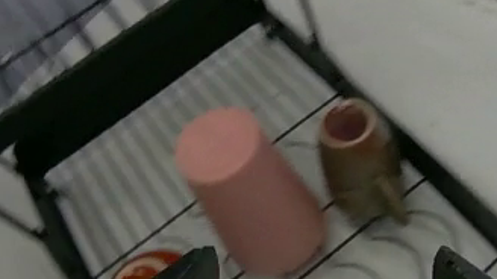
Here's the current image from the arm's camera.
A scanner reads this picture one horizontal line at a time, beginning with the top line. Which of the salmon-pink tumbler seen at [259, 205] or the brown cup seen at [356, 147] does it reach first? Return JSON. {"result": "the brown cup"}
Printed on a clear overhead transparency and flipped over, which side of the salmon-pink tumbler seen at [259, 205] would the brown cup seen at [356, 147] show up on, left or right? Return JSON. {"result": "left"}
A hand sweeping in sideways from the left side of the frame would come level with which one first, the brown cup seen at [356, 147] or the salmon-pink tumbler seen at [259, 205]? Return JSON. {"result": "the salmon-pink tumbler"}
